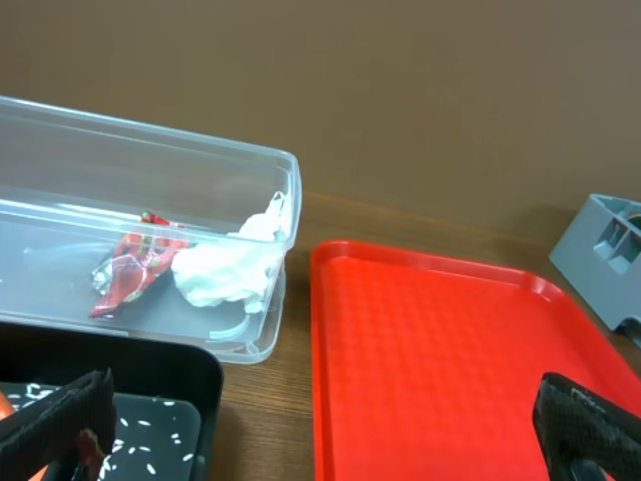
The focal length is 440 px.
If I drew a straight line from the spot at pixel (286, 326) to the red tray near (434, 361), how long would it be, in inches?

around 5.1 in

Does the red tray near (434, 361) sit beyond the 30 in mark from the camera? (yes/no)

no

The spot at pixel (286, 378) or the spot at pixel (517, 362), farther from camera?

the spot at pixel (517, 362)

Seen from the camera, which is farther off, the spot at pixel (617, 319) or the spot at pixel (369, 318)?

the spot at pixel (617, 319)

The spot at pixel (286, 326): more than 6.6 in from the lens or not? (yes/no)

yes

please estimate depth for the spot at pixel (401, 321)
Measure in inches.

around 15.8 in

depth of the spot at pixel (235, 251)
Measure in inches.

around 10.7 in

